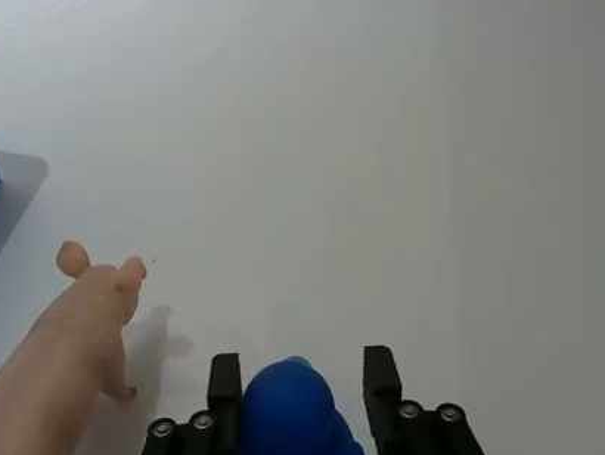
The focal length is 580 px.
What's the depth to point x=437, y=325? I need it in centimetres. -> 22.8 centimetres.
How long would a straight line from point x=254, y=141 to point x=369, y=161 be? I need it in centimetres. -> 6.2 centimetres.
Based on this photo, what's the distance between point x=413, y=118 and point x=437, y=325? I need it in centimetres. -> 13.7 centimetres.
Point x=425, y=33 is it farther from camera than point x=254, y=141? -> Yes.
